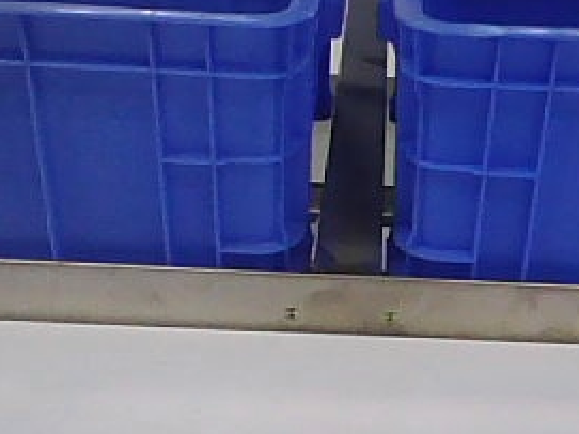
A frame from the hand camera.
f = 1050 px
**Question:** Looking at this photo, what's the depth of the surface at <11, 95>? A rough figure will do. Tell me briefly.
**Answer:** About 0.57 m from the camera.

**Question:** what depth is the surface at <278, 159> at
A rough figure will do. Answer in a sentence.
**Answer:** It's 0.57 m away.

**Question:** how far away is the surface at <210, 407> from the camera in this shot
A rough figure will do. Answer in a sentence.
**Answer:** I'd estimate 0.52 m.

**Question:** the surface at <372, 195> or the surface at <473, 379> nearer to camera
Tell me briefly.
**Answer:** The surface at <473, 379>, by the look of it.

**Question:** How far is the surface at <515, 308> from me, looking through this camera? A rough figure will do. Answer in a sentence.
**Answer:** The camera is 0.59 m from the surface at <515, 308>.

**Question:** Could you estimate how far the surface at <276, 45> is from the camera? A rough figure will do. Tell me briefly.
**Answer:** 0.54 m from the camera.

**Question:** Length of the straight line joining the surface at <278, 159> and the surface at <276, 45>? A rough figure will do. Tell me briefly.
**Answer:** Around 0.06 m.

